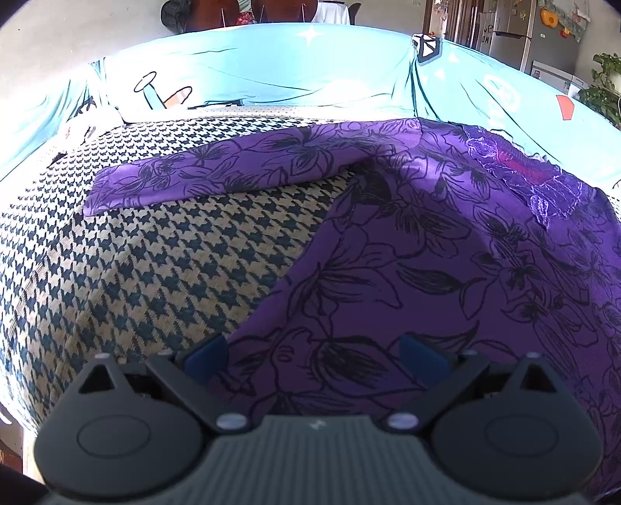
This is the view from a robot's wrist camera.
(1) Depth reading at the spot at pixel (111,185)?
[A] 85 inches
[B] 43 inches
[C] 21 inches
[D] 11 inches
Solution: D
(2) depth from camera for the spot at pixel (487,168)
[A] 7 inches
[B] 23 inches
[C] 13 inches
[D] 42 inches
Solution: C
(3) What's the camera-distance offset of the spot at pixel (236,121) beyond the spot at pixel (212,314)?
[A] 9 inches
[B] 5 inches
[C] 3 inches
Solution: A
